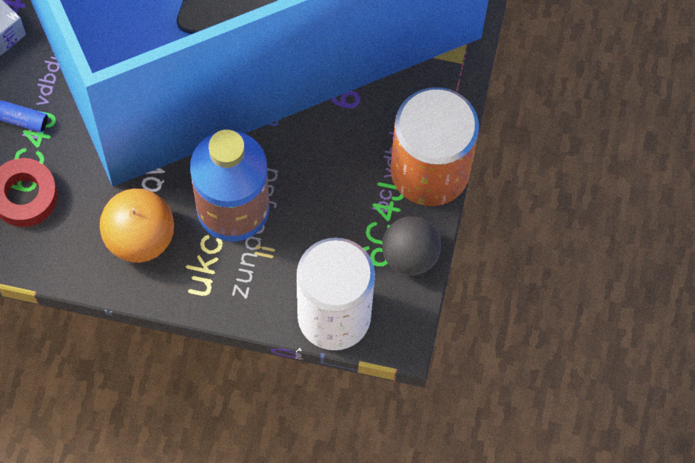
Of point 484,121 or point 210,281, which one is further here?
point 484,121

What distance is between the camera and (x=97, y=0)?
1.811m

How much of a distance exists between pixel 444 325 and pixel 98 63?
74.9 centimetres

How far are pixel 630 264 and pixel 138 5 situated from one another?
86.7cm

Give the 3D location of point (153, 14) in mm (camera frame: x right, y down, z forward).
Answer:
(-186, -209, 1807)

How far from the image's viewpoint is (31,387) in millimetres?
2345

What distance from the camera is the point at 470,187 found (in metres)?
2.449

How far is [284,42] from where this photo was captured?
5.336ft

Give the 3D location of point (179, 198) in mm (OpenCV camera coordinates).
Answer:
(-155, -31, 1744)

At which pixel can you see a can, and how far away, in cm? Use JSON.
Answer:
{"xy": [334, 293], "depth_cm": 158.6}

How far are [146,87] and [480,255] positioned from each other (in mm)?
906

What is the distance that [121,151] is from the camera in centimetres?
168.5

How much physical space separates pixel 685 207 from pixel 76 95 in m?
1.005

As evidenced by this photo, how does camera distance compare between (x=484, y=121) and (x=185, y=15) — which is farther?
(x=484, y=121)

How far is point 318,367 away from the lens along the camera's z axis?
2.360 meters

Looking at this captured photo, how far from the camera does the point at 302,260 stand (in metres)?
1.597

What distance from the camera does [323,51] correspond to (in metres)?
1.679

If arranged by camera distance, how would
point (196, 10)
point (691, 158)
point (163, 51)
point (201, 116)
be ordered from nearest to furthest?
point (163, 51), point (201, 116), point (196, 10), point (691, 158)
